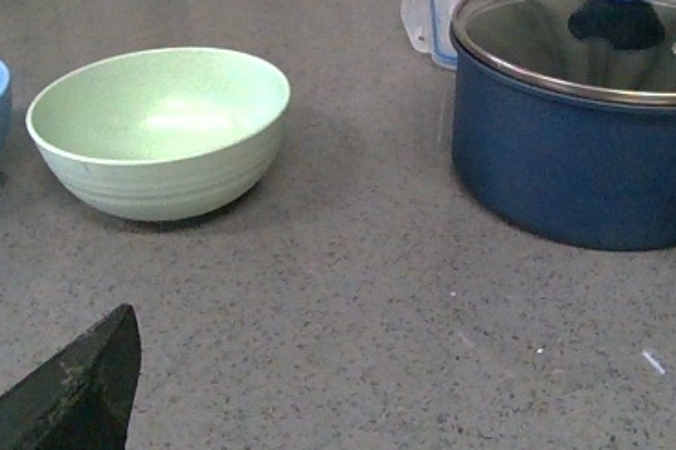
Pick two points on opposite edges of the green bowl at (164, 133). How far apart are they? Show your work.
Physical size ~ 12.4 cm
Edges: (30, 134), (281, 134)
Size in the image = 281 - 30 = 251 px
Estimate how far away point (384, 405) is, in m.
0.28
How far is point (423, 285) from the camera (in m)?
0.34
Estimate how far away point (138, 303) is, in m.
0.33
